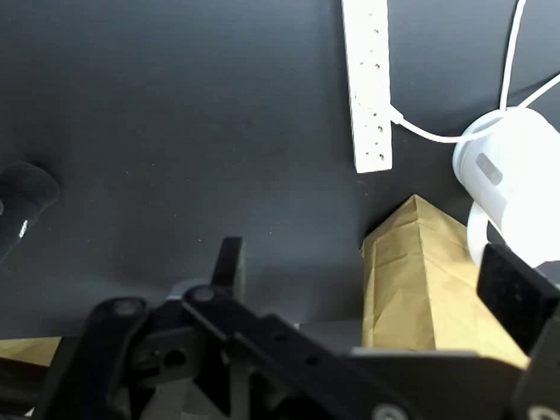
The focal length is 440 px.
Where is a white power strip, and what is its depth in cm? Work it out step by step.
Position in the image: (368, 128)
Edge pixels: (348, 81), (389, 80)
Apparent span = sqrt((389 - 348)^2 + (81 - 80)^2) = 41 px
True span: about 5.2 cm
Depth = focal length * true span / apparent span = 440 * 5.2 / 41 = 55.8 cm
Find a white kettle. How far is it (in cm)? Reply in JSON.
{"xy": [540, 183], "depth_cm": 47.3}
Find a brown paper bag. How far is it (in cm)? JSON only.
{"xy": [426, 313], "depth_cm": 48.8}
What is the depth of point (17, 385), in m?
2.00
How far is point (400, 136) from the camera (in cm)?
63.4
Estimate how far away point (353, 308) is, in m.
0.81
